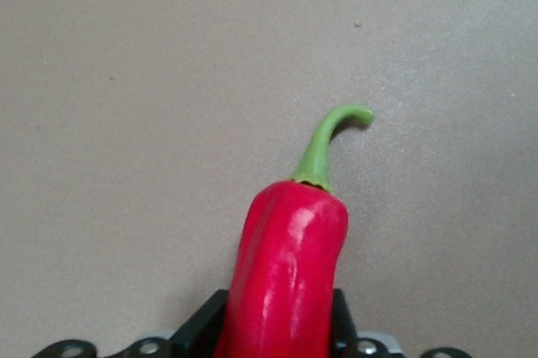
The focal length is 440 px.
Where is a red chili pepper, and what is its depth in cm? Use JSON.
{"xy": [272, 357], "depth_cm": 11.5}
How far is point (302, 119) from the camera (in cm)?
18.2
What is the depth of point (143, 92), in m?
0.183
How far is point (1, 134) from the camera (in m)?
0.175
